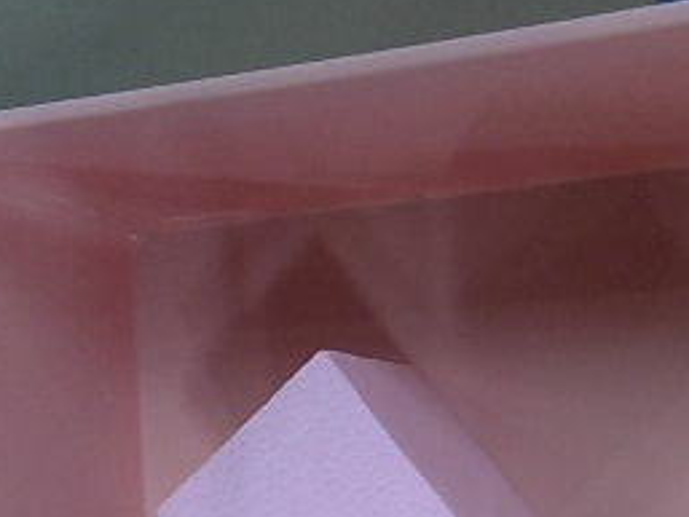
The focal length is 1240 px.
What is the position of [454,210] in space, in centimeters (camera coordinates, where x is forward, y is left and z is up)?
(35.4, -3.1, 1.4)

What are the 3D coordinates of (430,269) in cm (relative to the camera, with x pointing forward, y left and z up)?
(35.5, -2.5, -0.3)

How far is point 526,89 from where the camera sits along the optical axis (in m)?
0.274

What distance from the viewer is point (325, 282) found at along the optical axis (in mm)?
367

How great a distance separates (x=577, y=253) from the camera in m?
0.338

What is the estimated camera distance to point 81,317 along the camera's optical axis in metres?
0.369

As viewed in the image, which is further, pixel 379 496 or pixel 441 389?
pixel 441 389

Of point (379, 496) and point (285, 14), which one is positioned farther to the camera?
point (285, 14)

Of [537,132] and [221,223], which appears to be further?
[221,223]

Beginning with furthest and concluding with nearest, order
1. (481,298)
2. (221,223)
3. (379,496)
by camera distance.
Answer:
(221,223) > (481,298) > (379,496)

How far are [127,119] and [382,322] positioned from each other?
104 millimetres

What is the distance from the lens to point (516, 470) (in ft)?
1.108

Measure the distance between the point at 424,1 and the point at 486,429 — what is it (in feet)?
0.415

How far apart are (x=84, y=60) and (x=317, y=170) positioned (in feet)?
0.384

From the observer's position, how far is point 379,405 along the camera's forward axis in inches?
11.79

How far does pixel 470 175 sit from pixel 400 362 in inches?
2.28

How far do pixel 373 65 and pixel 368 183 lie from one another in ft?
0.279

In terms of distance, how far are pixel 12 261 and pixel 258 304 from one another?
2.81 inches

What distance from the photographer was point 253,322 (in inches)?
14.75

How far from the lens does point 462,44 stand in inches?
10.02

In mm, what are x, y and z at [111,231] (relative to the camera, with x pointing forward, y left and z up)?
(383, 70, 7)

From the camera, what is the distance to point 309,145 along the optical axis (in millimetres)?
312

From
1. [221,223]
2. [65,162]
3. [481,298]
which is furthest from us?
[221,223]
